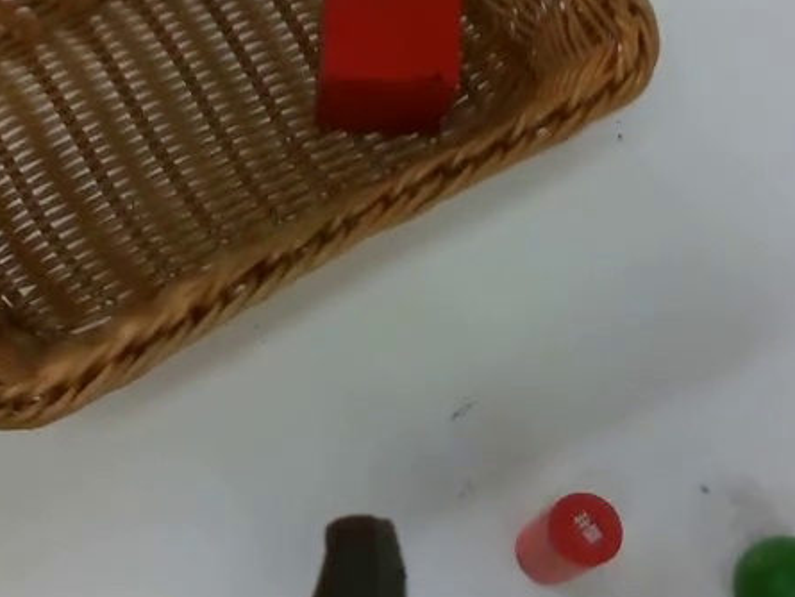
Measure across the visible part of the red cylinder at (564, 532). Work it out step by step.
True size ≈ 2.6 cm
Edge pixels: (552, 506), (583, 570)
Size in the image = sqrt((583 - 552)^2 + (570 - 506)^2) = 71 px
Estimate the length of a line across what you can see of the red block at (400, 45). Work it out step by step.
True size ≈ 6.0 cm
Edge pixels: (322, 41), (459, 49)
Size in the image = sqrt((459 - 322)^2 + (49 - 41)^2) = 137 px
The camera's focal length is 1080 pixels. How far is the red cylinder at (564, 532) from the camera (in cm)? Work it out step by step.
Distance from the camera = focal length * true size / size in the image = 1080 * 2.6 / 71 = 39.5 cm
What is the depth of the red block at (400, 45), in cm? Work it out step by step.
Distance from the camera = focal length * true size / size in the image = 1080 * 6.0 / 137 = 47.3 cm
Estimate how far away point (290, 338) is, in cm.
51.9
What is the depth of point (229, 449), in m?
0.496
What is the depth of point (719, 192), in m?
0.560
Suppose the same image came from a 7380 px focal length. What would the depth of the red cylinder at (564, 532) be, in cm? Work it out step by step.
Distance from the camera = focal length * true size / size in the image = 7380 * 2.6 / 71 = 270.3 cm
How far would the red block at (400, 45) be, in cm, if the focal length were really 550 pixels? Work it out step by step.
Distance from the camera = focal length * true size / size in the image = 550 * 6.0 / 137 = 24.1 cm
